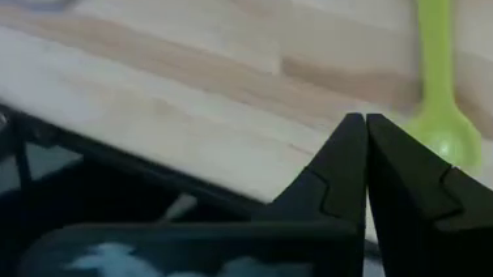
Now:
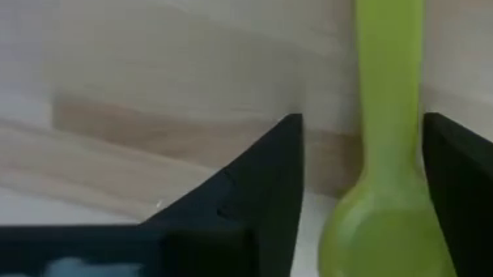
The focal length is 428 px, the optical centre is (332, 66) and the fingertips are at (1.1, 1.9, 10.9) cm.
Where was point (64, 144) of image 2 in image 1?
[286, 83]
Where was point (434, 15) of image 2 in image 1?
[466, 13]
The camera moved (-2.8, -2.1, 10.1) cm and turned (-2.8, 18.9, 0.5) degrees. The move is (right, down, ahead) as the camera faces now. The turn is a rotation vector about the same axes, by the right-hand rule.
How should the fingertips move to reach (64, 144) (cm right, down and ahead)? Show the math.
In image 1: (286, 83)
Lens distortion: small
With the camera's turn undone = (286, 83) rotated by (2.8, -18.9, -0.5) degrees = (132, 64)
Disparity in y = 64 - 144 = -80 px
Pixels from centre = 64 - 66 = -2 px
Depth = (focal length · move down - pixels from centre · move ahead) / disparity = (428 · (-2.1) - (-2) · 10.1) / (-80) = (-898.8 - (-20.2)) / (-80) = -878.6 / (-80) = 11.0 cm
Right of the camera = (x - centre x) · depth / focal length = (64 - 332) · 11.0 / 428 = -6.9 cm
Down from the camera = (y - centre y) · depth / focal length = (144 - 66) · 11.0 / 428 = 2.0 cm
Offset = (right, down, depth) - fingertips = (-6.9, 2.0, 11.0) - (1.1, 1.9, 10.9) = (-8.0, 0.1, 0.1) cm
Is that point where the fingertips would close? no
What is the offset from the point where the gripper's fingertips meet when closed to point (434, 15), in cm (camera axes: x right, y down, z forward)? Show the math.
In image 1: (466, 13)
Lens distortion: small
With the camera's turn undone = (466, 13) rotated by (2.8, -18.9, -0.5) degrees = (321, -6)
Disparity in x = 321 - 434 = -113 px
Pixels from centre = 321 - 332 = -11 px
Depth = (focal length · move right - pixels from centre · move ahead) / disparity = (428 · (-2.8) - (-11) · 10.1) / (-113) = (-1198.4 - (-111.1)) / (-113) = -1087.3 / (-113) = 9.6 cm
Right of the camera = (x - centre x) · depth / focal length = (434 - 332) · 9.6 / 428 = 2.3 cm
Down from the camera = (y - centre y) · depth / focal length = (15 - 66) · 9.6 / 428 = -1.1 cm
Offset = (right, down, depth) - fingertips = (2.3, -1.1, 9.6) - (1.1, 1.9, 10.9) = (1.2, -3.0, -1.3) cm
Is that point where the fingertips would close? no
